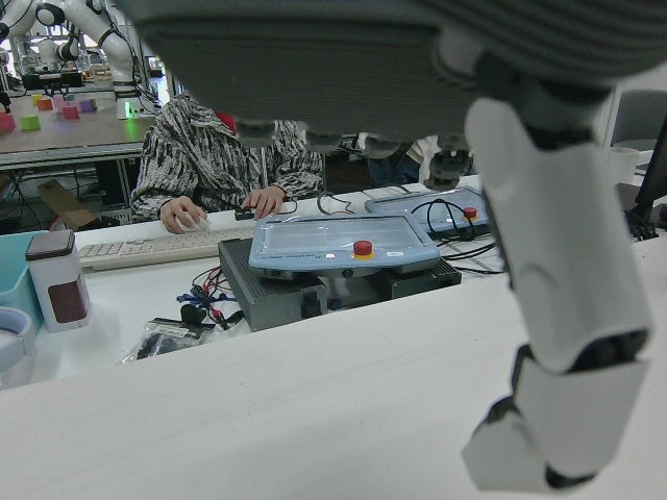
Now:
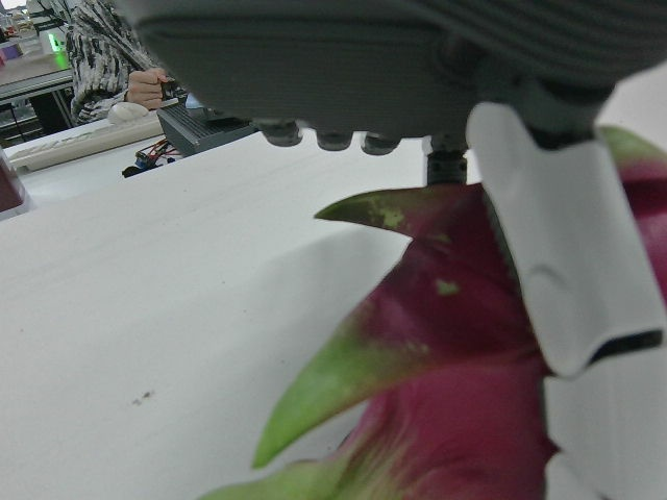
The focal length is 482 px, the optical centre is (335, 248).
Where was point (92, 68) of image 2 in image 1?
[159, 167]
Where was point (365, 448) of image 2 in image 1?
out of view
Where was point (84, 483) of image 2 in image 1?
out of view
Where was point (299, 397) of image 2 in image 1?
out of view
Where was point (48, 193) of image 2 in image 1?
[109, 304]
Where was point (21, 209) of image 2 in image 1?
[84, 323]
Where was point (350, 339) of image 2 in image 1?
out of view
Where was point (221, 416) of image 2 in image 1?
out of view
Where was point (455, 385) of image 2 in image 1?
out of view
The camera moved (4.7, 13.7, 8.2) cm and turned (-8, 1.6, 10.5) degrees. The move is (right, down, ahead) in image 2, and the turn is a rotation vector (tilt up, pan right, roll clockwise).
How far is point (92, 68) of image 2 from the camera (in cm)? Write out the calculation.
Match in image 1: (159, 167)
Lens distortion: small
Corrected for the turn = (159, 167) rotated by (8, -1.6, -10.5) degrees = (120, 131)
Shift in y = 131 - 68 = 63 px
Pixels from centre = 131 - 248 = -117 px
Depth = (focal length * move down - pixels from centre * move ahead) / shift = (482 * 13.7 - (-117) * 8.2) / 63 = (6603.4 - (-959.4)) / 63 = 7562.8 / 63 = 120.0 cm
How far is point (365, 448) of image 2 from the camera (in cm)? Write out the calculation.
Match in image 1: out of view, so can't triangulate
Depth ≈ 14.4 cm
